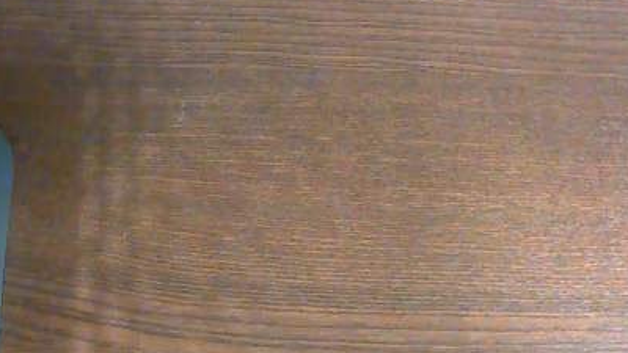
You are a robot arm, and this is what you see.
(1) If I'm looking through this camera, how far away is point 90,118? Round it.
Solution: Roughly 0.32 metres.
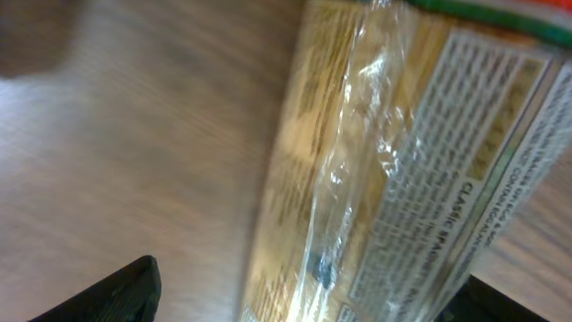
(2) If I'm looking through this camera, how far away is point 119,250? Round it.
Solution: Roughly 0.16 metres.
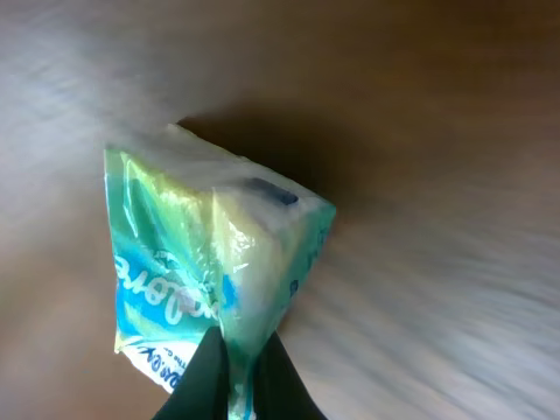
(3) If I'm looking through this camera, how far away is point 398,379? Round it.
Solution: Roughly 0.12 metres.
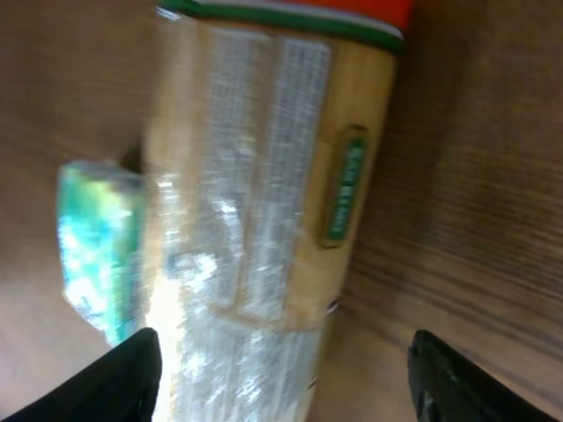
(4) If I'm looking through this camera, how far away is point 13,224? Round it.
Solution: Roughly 0.29 metres.
